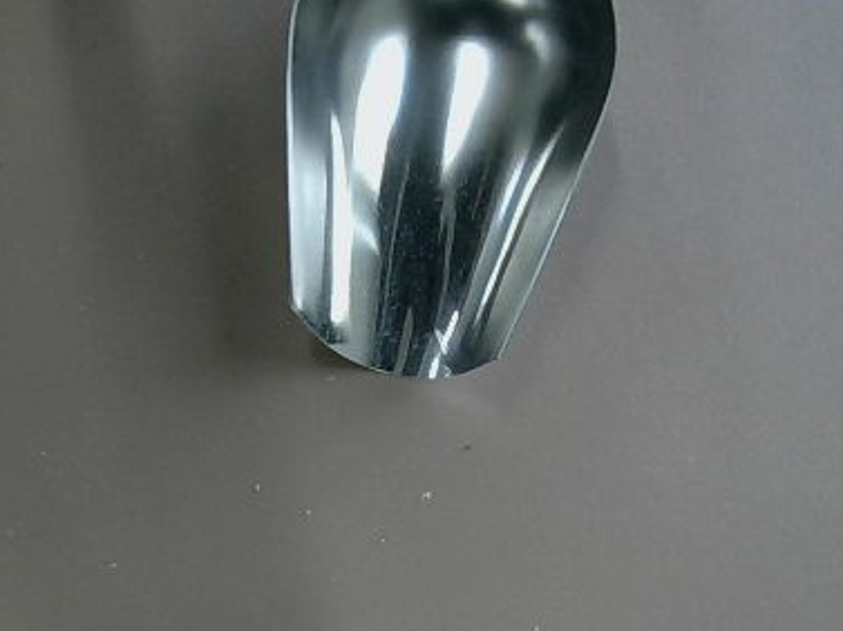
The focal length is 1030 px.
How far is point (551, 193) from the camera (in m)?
0.320
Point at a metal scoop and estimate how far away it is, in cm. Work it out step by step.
Location: (455, 30)
Edges: (289, 128), (595, 128)
Apparent span = 595 - 289 = 306 px
Physical span: about 9.3 cm
Depth = focal length * physical span / apparent span = 1030 * 9.3 / 306 = 31.3 cm
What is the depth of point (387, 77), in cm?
31.8
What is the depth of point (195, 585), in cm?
34.4
